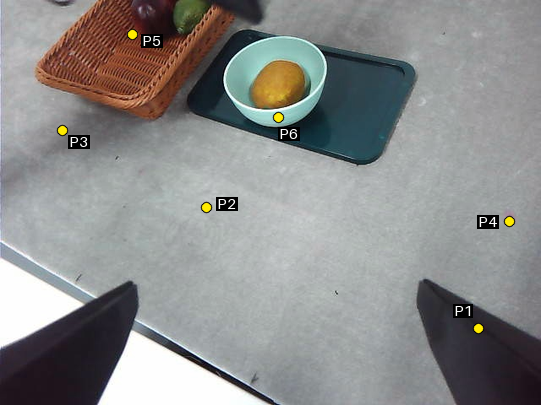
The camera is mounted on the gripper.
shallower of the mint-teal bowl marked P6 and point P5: the mint-teal bowl marked P6
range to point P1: 9 centimetres
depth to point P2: 43 centimetres
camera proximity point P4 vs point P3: point P4
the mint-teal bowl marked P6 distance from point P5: 32 centimetres
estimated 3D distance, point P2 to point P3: 25 centimetres
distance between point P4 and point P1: 34 centimetres
